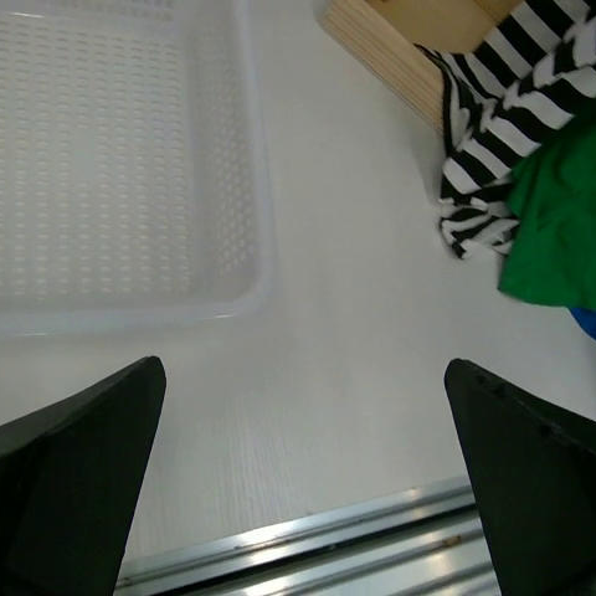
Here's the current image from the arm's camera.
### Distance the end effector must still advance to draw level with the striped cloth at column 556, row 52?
29.9 cm

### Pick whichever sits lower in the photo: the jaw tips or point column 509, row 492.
point column 509, row 492

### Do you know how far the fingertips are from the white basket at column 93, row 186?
34.4 cm

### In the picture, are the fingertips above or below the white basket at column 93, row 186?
below

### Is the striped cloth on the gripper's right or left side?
right

